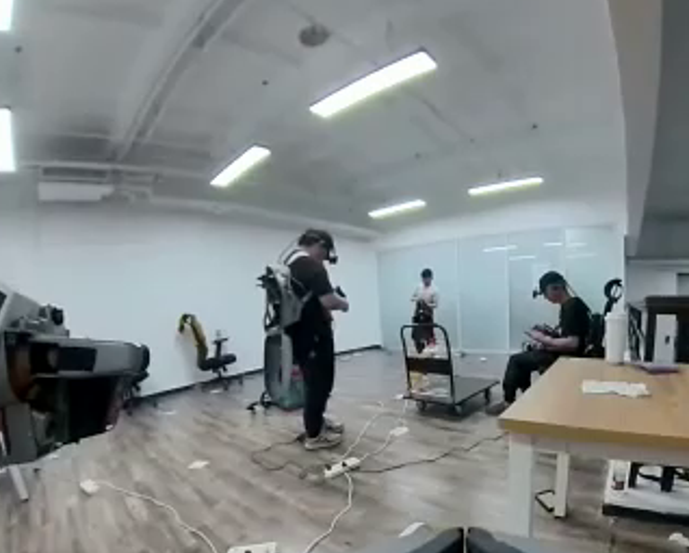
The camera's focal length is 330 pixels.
camera to pixel (x=356, y=87) distance pls
A. 4.6 ft B. 9.1 ft
Answer:
B
Pixel (x=291, y=534) — depth?
A. 8.8 ft B. 6.1 ft C. 12.6 ft D. 4.2 ft
Answer:
D
Estimate, in the real 3D scene, the distance from pixel (x=291, y=534) to pixel (x=300, y=278).
A. 7.2 ft B. 5.0 ft
Answer:
B
How far away from the viewer does pixel (x=256, y=211) sit?
A. 72.7 ft B. 37.6 ft C. 140.7 ft D. 19.4 ft
Answer:
D
What's the distance to pixel (x=241, y=532) from the camera position?
A. 4.5 ft B. 12.3 ft C. 7.4 ft
Answer:
A
From where this photo was taken, how far away is pixel (x=564, y=211)?
A. 7.5 ft B. 16.4 ft C. 3.4 ft D. 1.6 ft
Answer:
B
